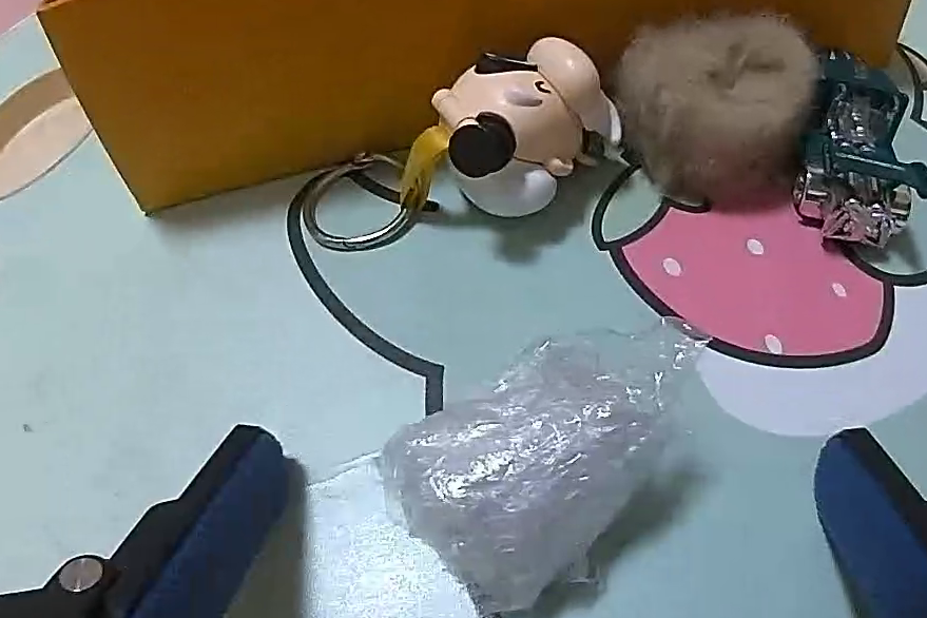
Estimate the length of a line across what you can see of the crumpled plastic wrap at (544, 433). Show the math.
Physical size ~ 2.9 cm
Opposite edges: (504, 369), (606, 531)
Size in the image = sqrt((606 - 504)**2 + (531 - 369)**2) = 191 px
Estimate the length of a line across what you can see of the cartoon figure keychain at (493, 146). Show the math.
Physical size ~ 6.8 cm
Opposite edges: (358, 249), (596, 69)
Size in the image = sqrt((596 - 358)**2 + (249 - 69)**2) = 298 px
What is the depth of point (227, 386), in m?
0.123
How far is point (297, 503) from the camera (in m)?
0.108
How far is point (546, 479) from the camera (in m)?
0.086
